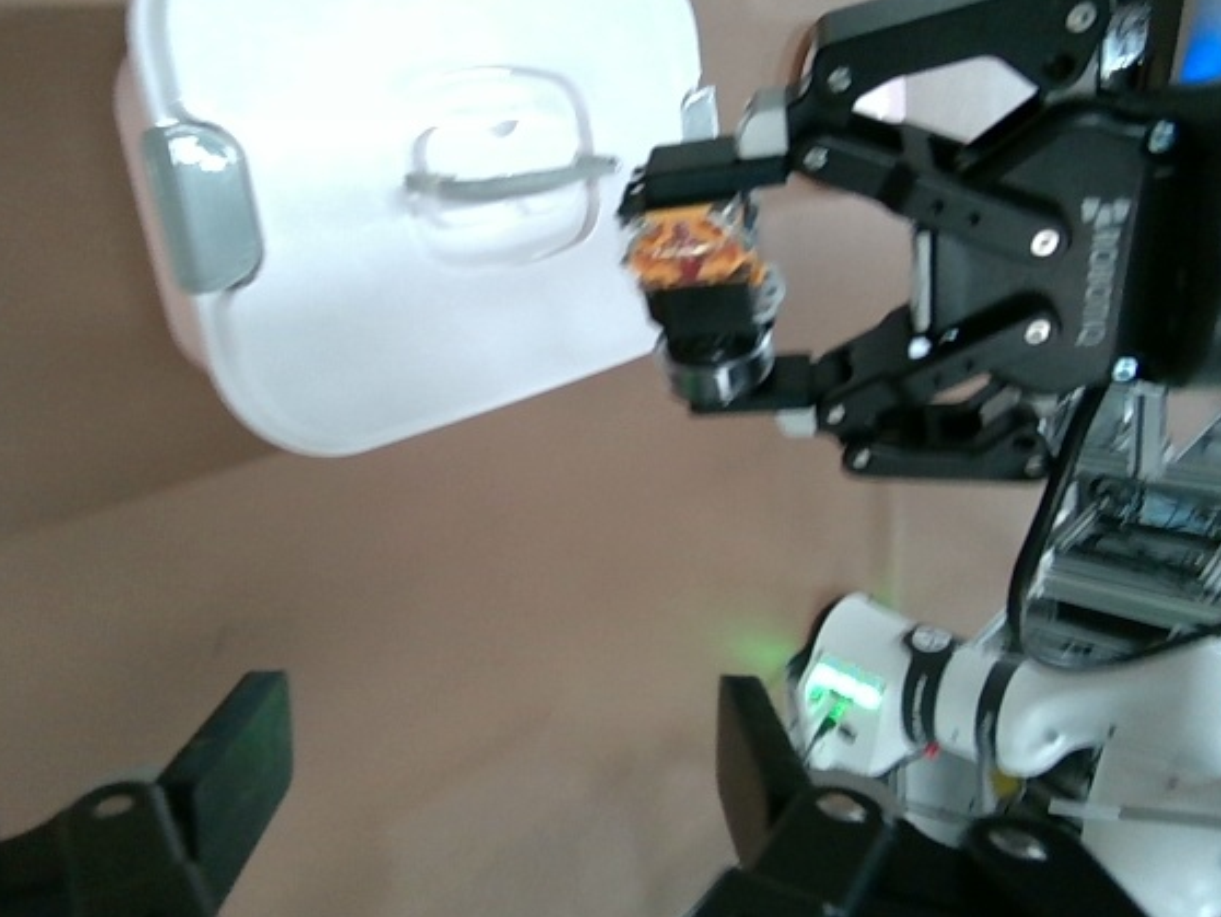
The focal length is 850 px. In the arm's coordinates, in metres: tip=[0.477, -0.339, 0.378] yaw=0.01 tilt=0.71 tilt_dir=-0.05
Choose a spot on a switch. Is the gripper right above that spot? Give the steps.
Switch: pixel (701, 279)
Going straight down, the gripper lands at: (73, 466)
Gap right in the image: about 0.119 m
Gap up in the image: about 0.088 m
Image right, in the arm's axes = (cos(yaw), sin(yaw)) = (cos(0.01), sin(0.01)) = (1.000, 0.010)
Image up, in the arm's axes = (-sin(yaw), cos(yaw)) = (-0.010, 1.000)
Move = gap right * image right + gap up * image up = 0.119 * (1.000, 0.010) + 0.088 * (-0.010, 1.000) = (0.118, 0.089) m
Goal = tip + move = (0.477, -0.339) + (0.118, 0.089) = (0.595, -0.250) m
Distance to move = sqrt(0.118^2 + 0.089^2) = 0.148 m
Lined up (within 0.02 m)? 0.148 >= 0.02, so no
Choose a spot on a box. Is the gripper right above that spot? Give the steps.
Box: pixel (399, 163)
Going straight down, the gripper lands at: (73, 466)
Gap right in the image: about 0.116 m
Gap up in the image: about 0.147 m
Image right, in the arm's axes = (cos(yaw), sin(yaw)) = (cos(0.01), sin(0.01)) = (1.000, 0.010)
Image up, in the arm's axes = (-sin(yaw), cos(yaw)) = (-0.010, 1.000)
Move = gap right * image right + gap up * image up = 0.116 * (1.000, 0.010) + 0.147 * (-0.010, 1.000) = (0.115, 0.148) m
Goal = tip + move = (0.477, -0.339) + (0.115, 0.148) = (0.592, -0.191) m
Distance to move = sqrt(0.115^2 + 0.148^2) = 0.187 m
Lined up (within 0.02 m)? 0.187 >= 0.02, so no
